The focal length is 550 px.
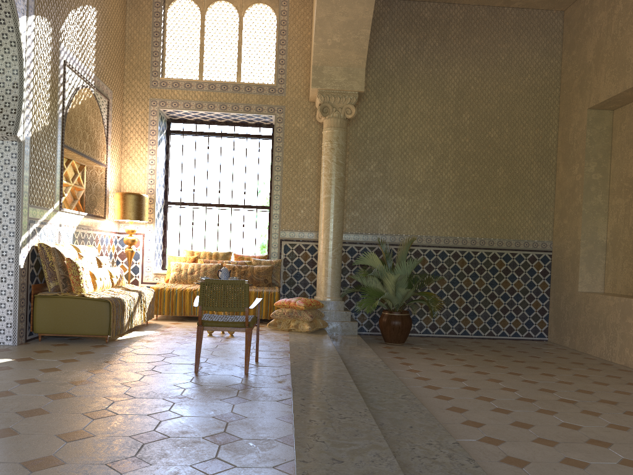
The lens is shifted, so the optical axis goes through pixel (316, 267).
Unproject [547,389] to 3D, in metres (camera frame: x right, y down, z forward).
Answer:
(3.60, 1.89, 8.53)

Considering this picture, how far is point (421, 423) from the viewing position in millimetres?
5851

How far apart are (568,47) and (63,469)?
14.3m

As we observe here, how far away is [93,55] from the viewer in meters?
11.1

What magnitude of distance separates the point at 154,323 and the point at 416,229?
262 inches

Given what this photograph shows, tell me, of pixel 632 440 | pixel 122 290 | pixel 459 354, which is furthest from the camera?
pixel 459 354

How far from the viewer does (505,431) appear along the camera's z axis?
6287mm

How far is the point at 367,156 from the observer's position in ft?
44.6

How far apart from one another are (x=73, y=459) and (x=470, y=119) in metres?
12.3

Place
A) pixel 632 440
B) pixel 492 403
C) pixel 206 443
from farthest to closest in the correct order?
pixel 492 403 → pixel 632 440 → pixel 206 443

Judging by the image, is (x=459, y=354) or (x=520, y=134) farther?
(x=520, y=134)

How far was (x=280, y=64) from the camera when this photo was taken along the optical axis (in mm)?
13421

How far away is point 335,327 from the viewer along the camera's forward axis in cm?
1236

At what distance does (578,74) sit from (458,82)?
2.74m

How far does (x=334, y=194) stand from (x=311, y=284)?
2.38 metres

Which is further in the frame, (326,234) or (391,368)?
(326,234)

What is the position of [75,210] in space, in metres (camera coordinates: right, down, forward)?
(-4.98, -1.19, 11.29)

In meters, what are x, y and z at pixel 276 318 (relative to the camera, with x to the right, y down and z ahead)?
(-0.82, 1.04, 11.31)

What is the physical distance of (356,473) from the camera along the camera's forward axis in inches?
156

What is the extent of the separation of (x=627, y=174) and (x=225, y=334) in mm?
9271

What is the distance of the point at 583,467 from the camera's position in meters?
5.25

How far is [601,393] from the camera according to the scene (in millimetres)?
8378

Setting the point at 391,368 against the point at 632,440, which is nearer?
the point at 632,440
